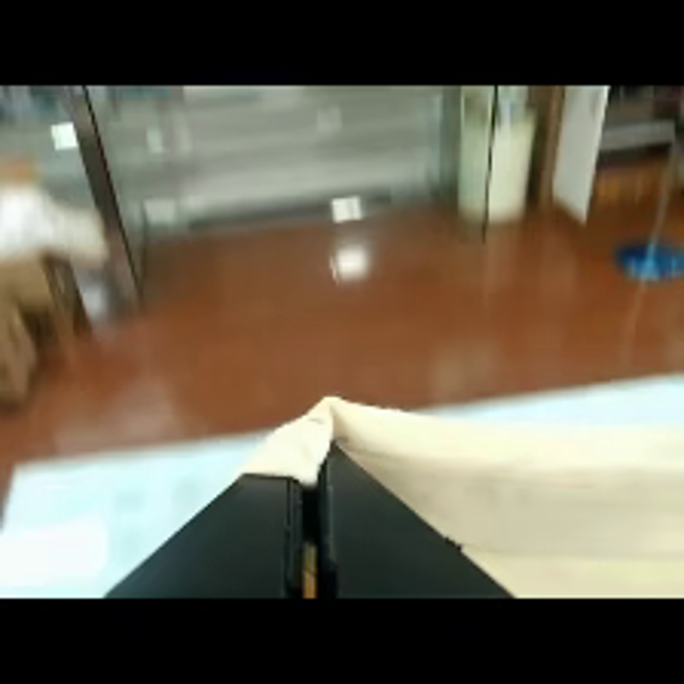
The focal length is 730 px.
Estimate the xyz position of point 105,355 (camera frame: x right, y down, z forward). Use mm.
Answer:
(-373, 4, 1283)

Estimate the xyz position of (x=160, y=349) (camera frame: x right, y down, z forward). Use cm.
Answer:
(-27.7, -0.7, 128.7)

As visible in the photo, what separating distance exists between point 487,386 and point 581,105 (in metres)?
0.796

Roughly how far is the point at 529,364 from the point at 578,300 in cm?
23.6

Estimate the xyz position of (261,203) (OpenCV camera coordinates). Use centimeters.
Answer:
(-13.6, -35.8, 174.0)

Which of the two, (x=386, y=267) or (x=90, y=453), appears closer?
(x=90, y=453)

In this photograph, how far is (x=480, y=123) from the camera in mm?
1617

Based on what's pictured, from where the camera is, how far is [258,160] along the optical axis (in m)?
1.691

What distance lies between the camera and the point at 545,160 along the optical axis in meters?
1.694

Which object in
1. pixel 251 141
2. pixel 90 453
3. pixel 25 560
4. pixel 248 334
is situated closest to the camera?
pixel 25 560

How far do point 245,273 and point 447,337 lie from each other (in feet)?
1.511

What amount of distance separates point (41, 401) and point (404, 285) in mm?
694

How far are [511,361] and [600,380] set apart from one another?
138 mm

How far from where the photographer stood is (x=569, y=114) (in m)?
1.625

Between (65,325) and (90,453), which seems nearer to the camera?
(90,453)

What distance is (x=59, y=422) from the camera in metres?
1.141

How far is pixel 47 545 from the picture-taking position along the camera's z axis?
2.940ft

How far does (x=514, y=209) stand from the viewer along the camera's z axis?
1.715 metres

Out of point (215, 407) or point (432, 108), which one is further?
point (432, 108)

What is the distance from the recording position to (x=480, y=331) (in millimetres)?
1273

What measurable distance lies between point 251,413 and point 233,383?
0.297 feet

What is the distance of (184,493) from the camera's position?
0.945m

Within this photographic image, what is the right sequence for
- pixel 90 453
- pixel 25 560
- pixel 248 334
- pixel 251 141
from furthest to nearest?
pixel 251 141, pixel 248 334, pixel 90 453, pixel 25 560
